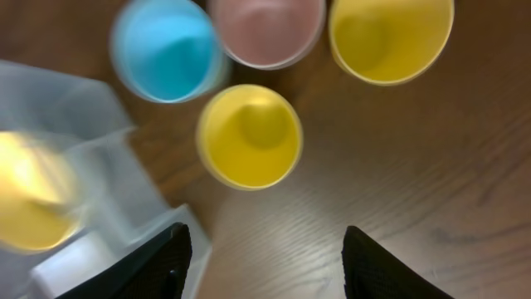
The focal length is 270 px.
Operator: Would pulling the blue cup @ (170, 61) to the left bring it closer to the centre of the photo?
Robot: No
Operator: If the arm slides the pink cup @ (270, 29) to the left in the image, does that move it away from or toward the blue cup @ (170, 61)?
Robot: Toward
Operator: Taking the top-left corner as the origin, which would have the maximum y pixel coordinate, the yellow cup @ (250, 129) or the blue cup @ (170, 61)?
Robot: The yellow cup
